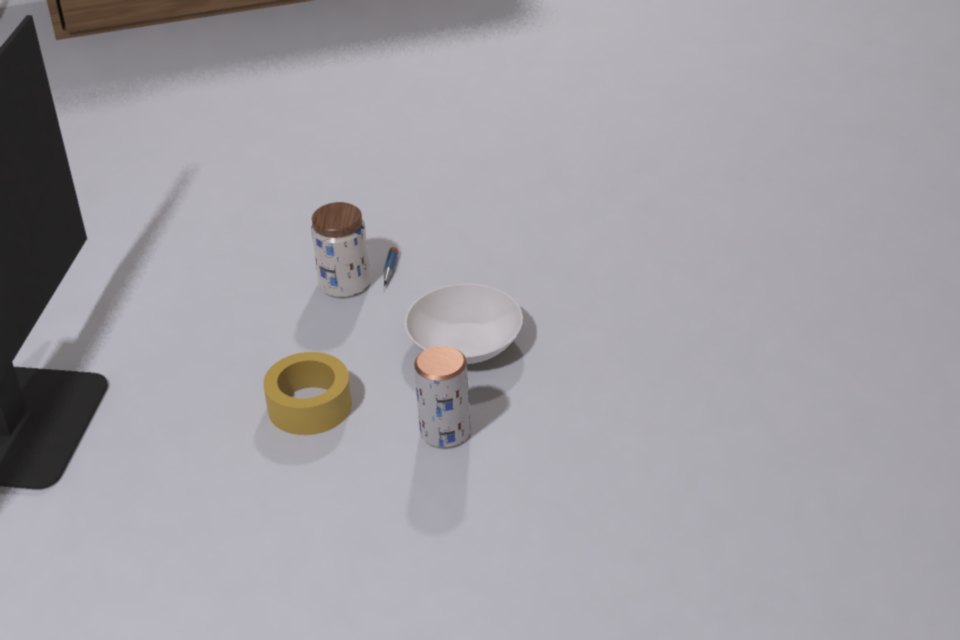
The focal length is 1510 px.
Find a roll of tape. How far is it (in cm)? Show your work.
Pixel: (312, 408)
Opposite edges: (265, 398), (349, 388)
Apparent size = √((349 - 265)² + (398 - 388)²) = 85 px
Actual size ≈ 11.0 cm
Depth = focal length · actual size / apparent size = 1510 · 11.0 / 85 = 195.4 cm
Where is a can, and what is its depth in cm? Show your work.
Pixel: (442, 396)
Opposite edges: (439, 346), (446, 447)
Apparent size = √((446 - 439)² + (447 - 346)²) = 101 px
Actual size ≈ 13.4 cm
Depth = focal length · actual size / apparent size = 1510 · 13.4 / 101 = 200.3 cm
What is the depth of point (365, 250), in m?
2.171
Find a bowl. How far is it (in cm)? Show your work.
Pixel: (465, 320)
Opposite edges: (411, 305), (516, 335)
Apparent size = √((516 - 411)² + (335 - 305)²) = 109 px
Actual size ≈ 15.4 cm
Depth = focal length · actual size / apparent size = 1510 · 15.4 / 109 = 213.3 cm
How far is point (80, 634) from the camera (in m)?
1.724
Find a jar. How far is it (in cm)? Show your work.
Pixel: (340, 249)
Opposite edges: (335, 202), (345, 296)
Apparent size = √((345 - 335)² + (296 - 202)²) = 95 px
Actual size ≈ 13.7 cm
Depth = focal length · actual size / apparent size = 1510 · 13.7 / 95 = 217.8 cm
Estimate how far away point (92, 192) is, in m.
2.438
